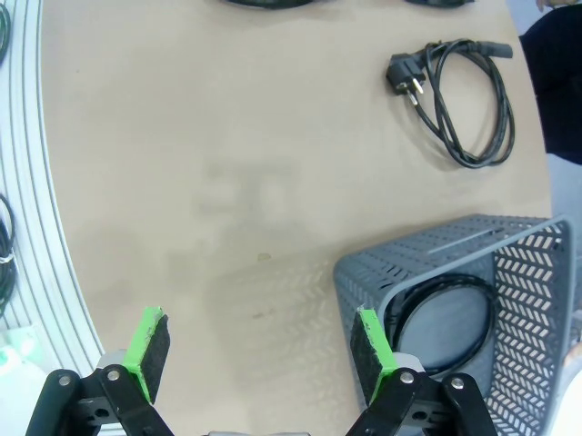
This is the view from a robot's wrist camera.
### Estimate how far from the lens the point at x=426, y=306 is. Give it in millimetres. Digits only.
341

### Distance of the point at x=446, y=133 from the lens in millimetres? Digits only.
325

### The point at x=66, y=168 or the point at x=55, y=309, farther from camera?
point at x=55, y=309

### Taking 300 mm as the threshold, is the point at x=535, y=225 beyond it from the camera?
no

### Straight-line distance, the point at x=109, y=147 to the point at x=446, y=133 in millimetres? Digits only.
345

